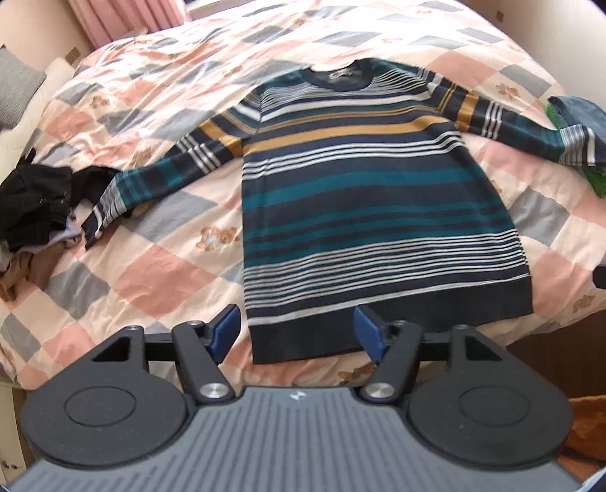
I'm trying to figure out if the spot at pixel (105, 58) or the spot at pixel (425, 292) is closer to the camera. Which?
The spot at pixel (425, 292)
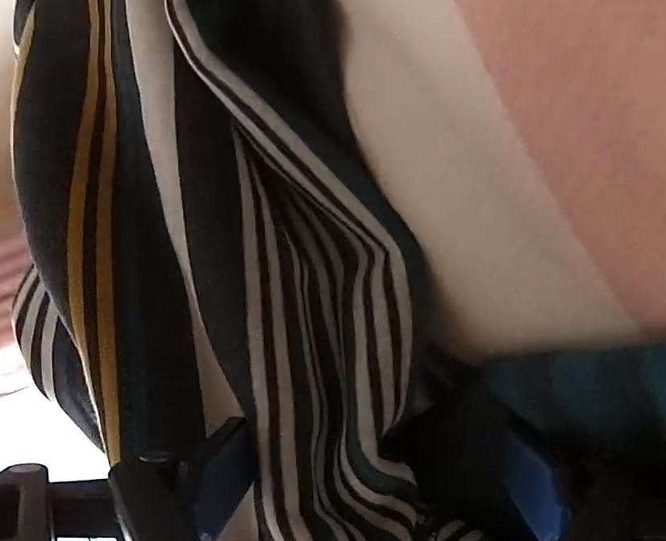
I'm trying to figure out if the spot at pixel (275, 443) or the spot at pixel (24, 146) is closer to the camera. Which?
The spot at pixel (275, 443)
